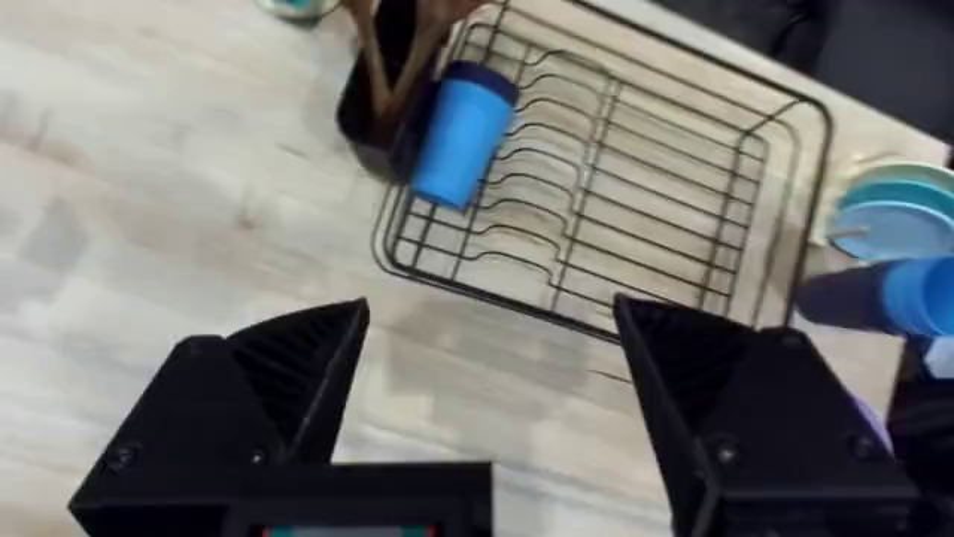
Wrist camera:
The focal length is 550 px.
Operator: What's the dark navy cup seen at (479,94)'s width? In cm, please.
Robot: 6.3 cm
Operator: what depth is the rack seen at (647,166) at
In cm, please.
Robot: 61.5 cm
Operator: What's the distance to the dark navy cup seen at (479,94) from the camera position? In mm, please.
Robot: 465 mm
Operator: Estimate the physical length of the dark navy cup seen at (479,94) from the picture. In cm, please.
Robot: 12.4 cm
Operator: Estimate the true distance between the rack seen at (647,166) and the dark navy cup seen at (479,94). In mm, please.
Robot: 243 mm
